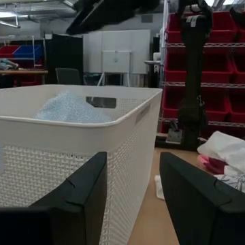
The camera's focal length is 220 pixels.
To be level with the bin at (20, 157), the gripper must still advance 69 mm.
